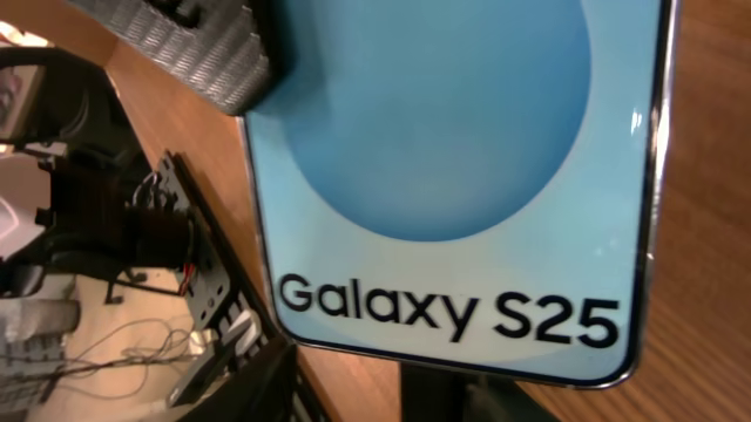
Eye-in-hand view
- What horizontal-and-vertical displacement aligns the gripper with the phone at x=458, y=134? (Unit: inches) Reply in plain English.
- The gripper is lined up with the phone at x=458, y=134 once it moves 0.5 in to the right and 2.3 in up.
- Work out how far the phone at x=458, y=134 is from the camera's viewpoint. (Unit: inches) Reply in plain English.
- The phone at x=458, y=134 is at a depth of 2.2 in.
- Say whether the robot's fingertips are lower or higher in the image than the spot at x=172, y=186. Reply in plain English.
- The robot's fingertips are lower in the image.
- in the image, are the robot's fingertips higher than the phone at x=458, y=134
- No.
